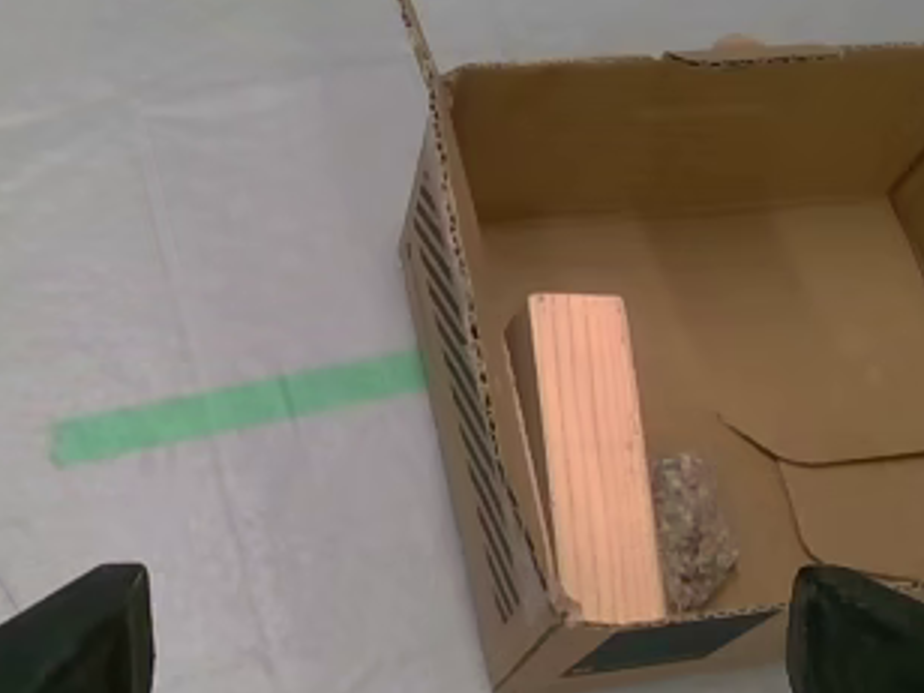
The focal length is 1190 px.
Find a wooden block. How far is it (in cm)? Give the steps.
Location: (568, 343)
Edge pixels: (562, 294), (611, 623)
Size in pixels = sqrt((611 - 562)**2 + (623 - 294)**2) = 333 px
Actual size ~ 11.7 cm
Depth = focal length * actual size / size in pixels = 1190 * 11.7 / 333 = 41.8 cm
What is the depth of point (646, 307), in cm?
50.0
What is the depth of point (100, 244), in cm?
49.2
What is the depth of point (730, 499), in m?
0.47
